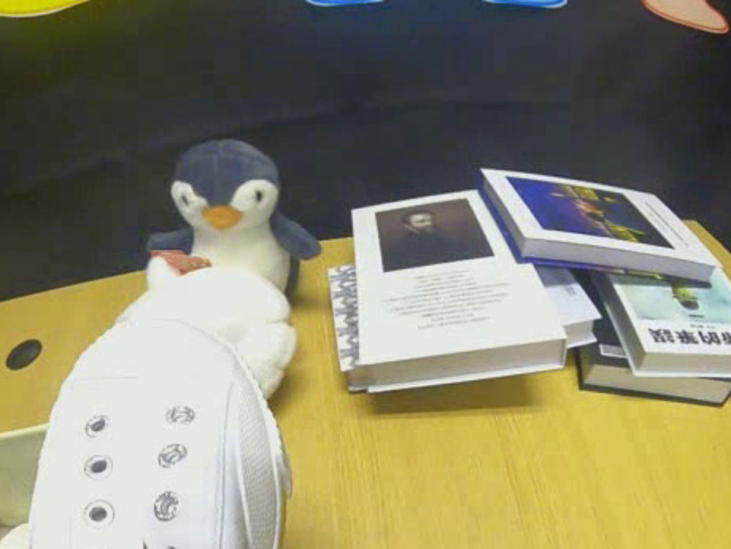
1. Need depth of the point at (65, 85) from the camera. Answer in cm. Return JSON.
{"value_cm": 57.8}
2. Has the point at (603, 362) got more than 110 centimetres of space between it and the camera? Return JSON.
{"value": false}
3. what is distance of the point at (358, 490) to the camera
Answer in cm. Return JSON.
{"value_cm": 38.4}
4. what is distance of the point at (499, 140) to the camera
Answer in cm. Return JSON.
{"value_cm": 71.8}
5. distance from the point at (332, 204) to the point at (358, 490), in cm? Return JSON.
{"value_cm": 49.0}
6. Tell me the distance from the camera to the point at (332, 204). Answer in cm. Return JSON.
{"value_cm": 75.9}
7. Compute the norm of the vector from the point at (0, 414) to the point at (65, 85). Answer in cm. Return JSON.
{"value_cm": 50.3}
